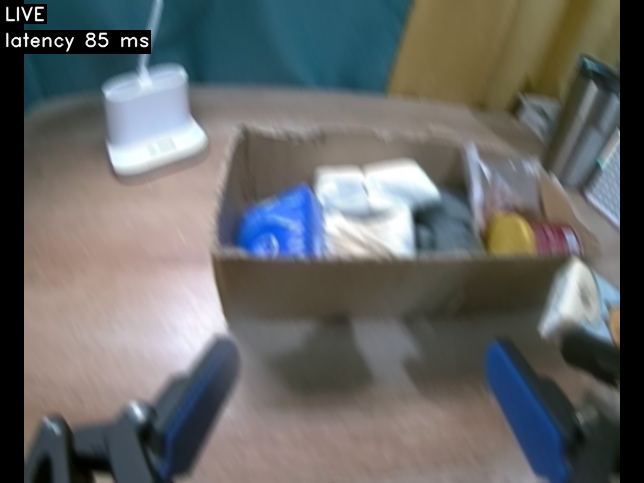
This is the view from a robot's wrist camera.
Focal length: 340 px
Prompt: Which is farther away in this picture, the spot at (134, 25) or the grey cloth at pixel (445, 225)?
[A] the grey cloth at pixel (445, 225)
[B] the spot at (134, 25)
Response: B

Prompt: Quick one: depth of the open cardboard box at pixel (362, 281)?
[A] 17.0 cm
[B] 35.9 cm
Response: A

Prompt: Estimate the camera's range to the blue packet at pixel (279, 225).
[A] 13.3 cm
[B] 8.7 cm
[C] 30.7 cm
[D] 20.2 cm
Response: D

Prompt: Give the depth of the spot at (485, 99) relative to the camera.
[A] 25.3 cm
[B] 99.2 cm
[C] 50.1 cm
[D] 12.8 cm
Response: C

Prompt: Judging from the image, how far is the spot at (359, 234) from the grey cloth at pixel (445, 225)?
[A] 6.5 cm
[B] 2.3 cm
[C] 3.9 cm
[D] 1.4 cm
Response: A

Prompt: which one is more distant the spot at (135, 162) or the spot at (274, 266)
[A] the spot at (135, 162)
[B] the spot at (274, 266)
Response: A

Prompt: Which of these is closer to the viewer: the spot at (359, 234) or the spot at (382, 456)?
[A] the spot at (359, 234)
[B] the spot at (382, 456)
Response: B

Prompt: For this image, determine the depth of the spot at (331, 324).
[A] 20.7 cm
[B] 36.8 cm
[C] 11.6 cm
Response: A

